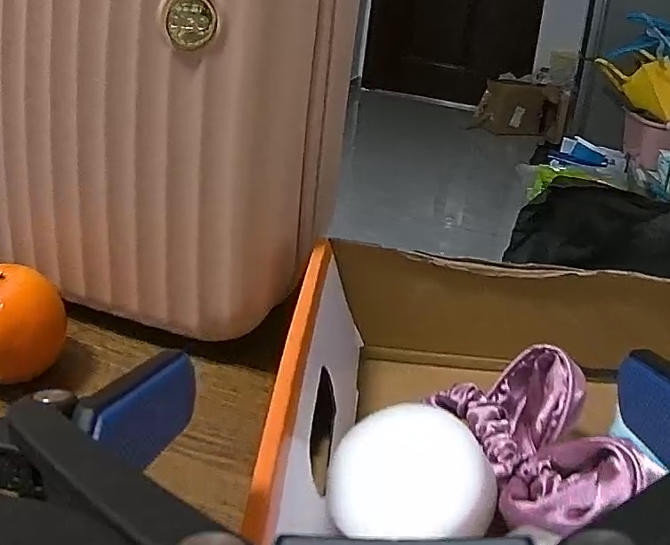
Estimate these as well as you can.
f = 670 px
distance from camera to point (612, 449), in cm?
21.9 centimetres

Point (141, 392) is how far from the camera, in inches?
4.8 inches

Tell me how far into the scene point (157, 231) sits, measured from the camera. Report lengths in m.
0.324 metres

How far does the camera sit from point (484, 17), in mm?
4188 millimetres

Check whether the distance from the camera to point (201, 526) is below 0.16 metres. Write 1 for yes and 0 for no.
1

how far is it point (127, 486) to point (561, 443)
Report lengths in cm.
22.0 centimetres

